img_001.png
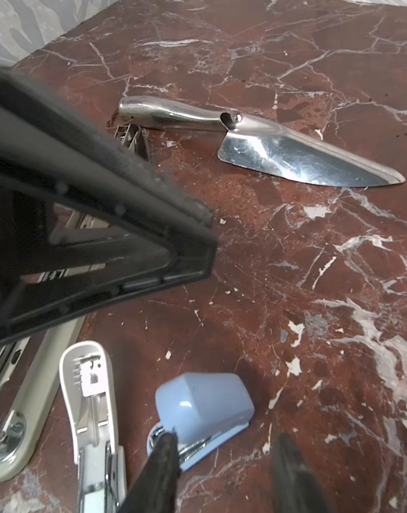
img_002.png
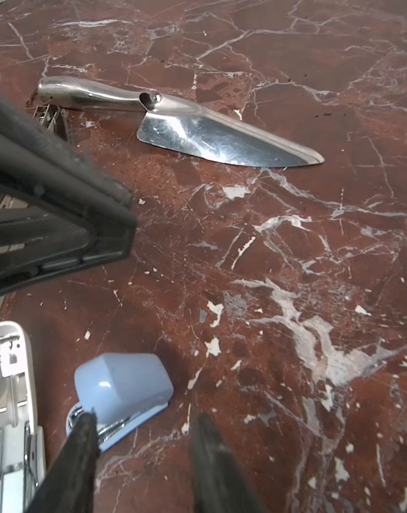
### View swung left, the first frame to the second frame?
no

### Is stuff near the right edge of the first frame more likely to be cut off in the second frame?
no

